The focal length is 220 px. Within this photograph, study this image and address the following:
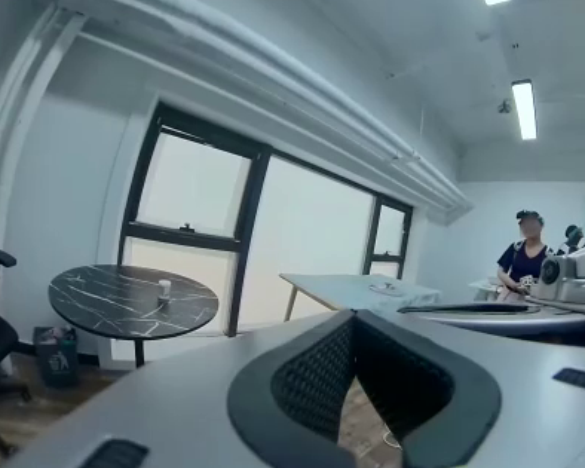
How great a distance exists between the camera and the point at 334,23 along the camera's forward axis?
1555 mm

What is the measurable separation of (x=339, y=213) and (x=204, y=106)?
175.3 cm

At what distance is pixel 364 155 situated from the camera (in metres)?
2.124

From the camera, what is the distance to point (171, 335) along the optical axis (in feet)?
2.567

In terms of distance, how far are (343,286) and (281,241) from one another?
73.7cm

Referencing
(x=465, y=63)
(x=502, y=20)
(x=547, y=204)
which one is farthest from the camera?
(x=547, y=204)

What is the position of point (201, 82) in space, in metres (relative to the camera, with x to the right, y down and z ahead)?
(-0.655, -0.966, 1.301)

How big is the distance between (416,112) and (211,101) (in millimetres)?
2615

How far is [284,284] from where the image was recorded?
2266 mm

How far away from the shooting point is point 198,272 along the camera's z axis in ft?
6.058

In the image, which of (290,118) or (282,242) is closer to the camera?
(290,118)

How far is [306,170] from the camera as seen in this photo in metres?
2.217

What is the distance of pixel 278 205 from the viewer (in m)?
2.119

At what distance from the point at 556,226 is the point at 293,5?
4.358m

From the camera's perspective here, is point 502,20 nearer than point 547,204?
Yes

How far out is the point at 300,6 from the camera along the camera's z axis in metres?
1.367

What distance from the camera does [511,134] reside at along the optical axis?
2.361 metres

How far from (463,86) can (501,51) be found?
0.794m

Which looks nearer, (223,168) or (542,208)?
(223,168)

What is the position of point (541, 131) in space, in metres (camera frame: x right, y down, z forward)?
(3.935, -1.585, 1.971)

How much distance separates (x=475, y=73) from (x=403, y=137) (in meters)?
1.235

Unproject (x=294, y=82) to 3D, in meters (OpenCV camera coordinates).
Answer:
(-0.025, -0.877, 1.152)

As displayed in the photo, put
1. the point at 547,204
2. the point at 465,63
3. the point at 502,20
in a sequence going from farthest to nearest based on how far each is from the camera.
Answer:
the point at 547,204
the point at 465,63
the point at 502,20
